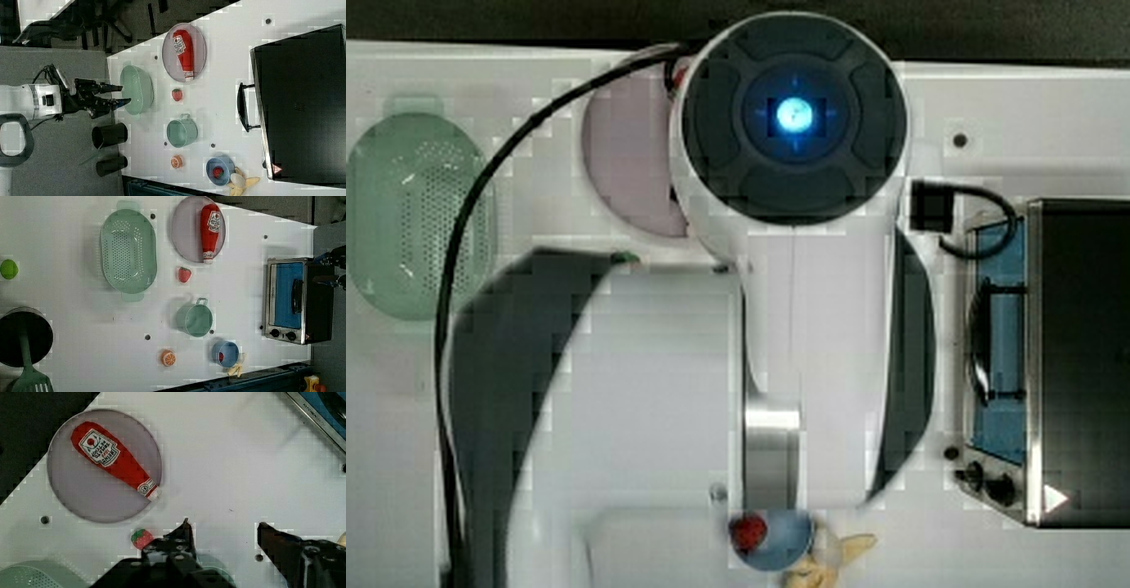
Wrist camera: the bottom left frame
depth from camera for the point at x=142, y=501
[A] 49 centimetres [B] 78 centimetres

[A] 49 centimetres

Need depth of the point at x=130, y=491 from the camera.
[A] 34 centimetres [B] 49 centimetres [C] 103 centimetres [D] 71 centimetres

[B] 49 centimetres

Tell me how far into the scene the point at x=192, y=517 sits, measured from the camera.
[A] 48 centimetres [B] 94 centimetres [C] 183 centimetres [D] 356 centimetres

[A] 48 centimetres

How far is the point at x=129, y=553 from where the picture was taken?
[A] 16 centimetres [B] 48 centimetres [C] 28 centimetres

[B] 48 centimetres

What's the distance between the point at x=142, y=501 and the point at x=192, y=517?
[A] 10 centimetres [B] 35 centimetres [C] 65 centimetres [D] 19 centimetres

[A] 10 centimetres

